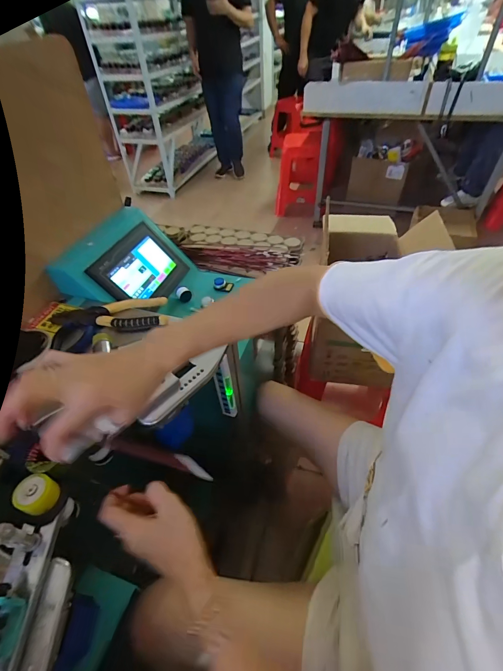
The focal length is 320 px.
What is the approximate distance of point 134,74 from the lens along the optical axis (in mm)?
2220

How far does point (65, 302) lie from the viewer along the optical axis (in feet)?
2.050

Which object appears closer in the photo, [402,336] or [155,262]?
[402,336]

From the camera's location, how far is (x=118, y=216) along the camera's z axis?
0.687m

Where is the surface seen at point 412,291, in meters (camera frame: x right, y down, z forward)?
(0.139, -0.038, 0.279)

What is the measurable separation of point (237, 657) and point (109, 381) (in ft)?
0.907

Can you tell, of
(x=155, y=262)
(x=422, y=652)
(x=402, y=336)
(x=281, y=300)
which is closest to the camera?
(x=422, y=652)

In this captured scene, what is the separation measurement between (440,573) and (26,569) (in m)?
0.367

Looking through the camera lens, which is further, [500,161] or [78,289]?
[500,161]

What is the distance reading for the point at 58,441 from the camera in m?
0.289

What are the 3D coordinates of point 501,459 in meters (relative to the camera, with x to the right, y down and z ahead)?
(0.143, 0.071, 0.184)

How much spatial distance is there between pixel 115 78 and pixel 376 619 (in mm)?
2944

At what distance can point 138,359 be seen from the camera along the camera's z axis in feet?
1.112

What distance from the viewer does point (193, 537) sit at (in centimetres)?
35.2

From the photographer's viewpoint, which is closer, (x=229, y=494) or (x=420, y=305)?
(x=420, y=305)

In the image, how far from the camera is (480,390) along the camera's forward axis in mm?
219

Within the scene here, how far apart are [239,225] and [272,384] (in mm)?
2310

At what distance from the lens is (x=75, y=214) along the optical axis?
0.624m

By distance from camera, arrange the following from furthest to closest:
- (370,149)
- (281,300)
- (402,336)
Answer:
(370,149) > (281,300) > (402,336)

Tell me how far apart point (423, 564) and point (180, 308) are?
614 millimetres

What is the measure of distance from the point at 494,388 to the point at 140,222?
715 mm

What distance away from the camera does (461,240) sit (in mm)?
1939

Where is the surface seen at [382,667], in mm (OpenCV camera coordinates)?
(107, 271, 263)
